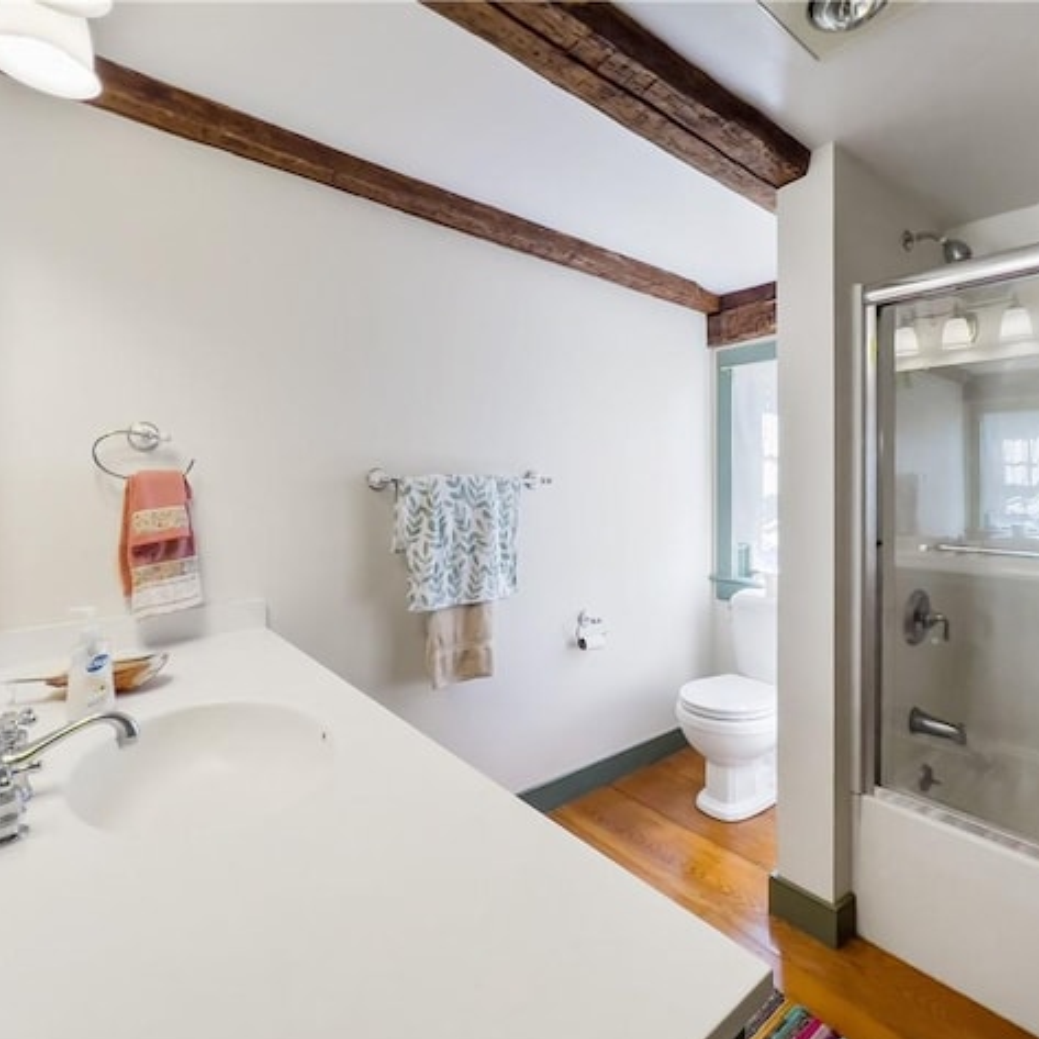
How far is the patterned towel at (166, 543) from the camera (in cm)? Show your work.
Endpoints: (147, 469), (165, 614)
Real span: about 34.5 cm
Span in the image = sqrt((165 - 147)^2 + (614 - 469)^2) = 146 px
Focal length: about 600 px
Distance from the camera = focal length * real span / span in the image = 600 * 34.5 / 146 = 141.8 cm
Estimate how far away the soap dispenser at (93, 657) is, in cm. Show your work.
Endpoints: (90, 606), (90, 716)
Real span: about 19.7 cm
Span in the image = 716 - 606 = 110 px
Distance from the camera = focal length * real span / span in the image = 600 * 19.7 / 110 = 107.5 cm
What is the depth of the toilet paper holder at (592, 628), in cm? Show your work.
Endpoints: (587, 610), (587, 651)
Real span: about 16.3 cm
Span in the image = 651 - 610 = 41 px
Distance from the camera = focal length * real span / span in the image = 600 * 16.3 / 41 = 238.5 cm
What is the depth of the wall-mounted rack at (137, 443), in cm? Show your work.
Endpoints: (92, 463), (195, 459)
Real span: about 24.9 cm
Span in the image = sqrt((195 - 92)^2 + (463 - 459)^2) = 103 px
Distance from the camera = focal length * real span / span in the image = 600 * 24.9 / 103 = 145.0 cm
